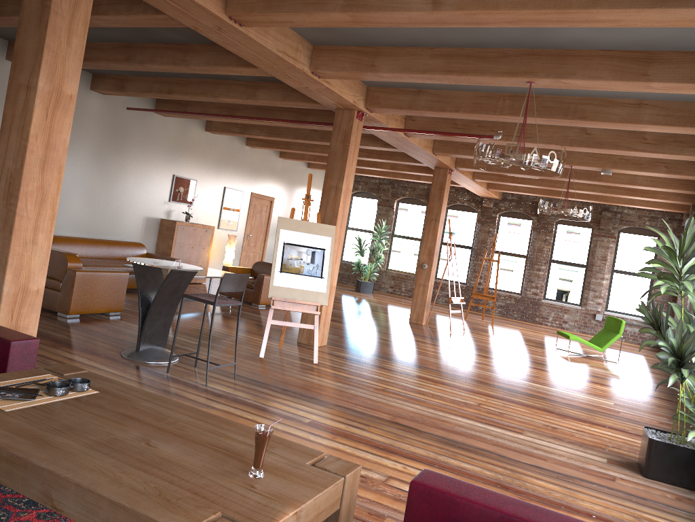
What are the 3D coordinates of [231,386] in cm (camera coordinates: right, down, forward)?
(-102, 135, 529)

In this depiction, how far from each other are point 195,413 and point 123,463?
0.65 m

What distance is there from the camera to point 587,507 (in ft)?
12.7

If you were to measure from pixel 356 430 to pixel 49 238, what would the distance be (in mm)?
2612

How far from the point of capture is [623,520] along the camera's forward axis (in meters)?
3.76

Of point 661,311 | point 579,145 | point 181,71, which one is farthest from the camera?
point 579,145

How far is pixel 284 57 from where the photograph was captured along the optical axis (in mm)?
5883

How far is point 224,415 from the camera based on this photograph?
4486mm

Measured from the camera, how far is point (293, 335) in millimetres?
8279

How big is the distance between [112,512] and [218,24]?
425cm

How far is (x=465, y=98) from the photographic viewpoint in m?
7.10

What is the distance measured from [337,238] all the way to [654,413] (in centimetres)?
434

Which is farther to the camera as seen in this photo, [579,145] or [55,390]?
[579,145]

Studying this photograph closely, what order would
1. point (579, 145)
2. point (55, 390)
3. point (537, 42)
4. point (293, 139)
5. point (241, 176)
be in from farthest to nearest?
point (241, 176)
point (293, 139)
point (579, 145)
point (537, 42)
point (55, 390)

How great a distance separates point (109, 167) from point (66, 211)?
110 cm

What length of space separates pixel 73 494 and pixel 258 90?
23.1 feet

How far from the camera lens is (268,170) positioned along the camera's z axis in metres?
14.7

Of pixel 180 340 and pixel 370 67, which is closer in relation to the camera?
pixel 370 67

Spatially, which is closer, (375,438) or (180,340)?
(375,438)

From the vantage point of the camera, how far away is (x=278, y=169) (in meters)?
15.1

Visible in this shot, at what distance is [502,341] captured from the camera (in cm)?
1128

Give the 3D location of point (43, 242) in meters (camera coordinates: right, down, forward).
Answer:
(-1.99, 0.06, 3.92)

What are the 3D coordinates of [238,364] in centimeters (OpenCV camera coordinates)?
(-111, 134, 612)
